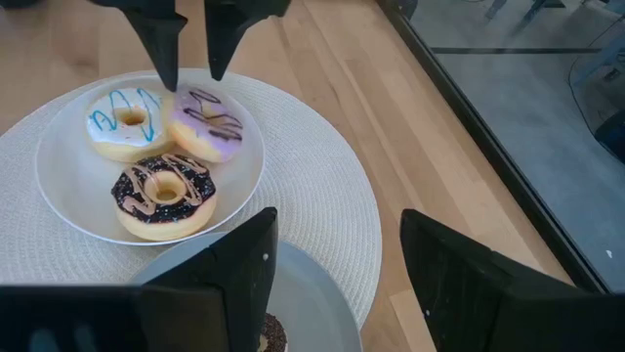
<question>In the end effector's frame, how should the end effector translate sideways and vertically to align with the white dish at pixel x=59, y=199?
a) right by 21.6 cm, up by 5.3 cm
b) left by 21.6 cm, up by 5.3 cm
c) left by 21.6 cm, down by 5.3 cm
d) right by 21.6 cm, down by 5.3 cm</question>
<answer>c</answer>
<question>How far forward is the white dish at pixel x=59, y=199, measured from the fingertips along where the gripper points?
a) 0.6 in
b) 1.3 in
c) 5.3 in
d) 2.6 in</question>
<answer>c</answer>
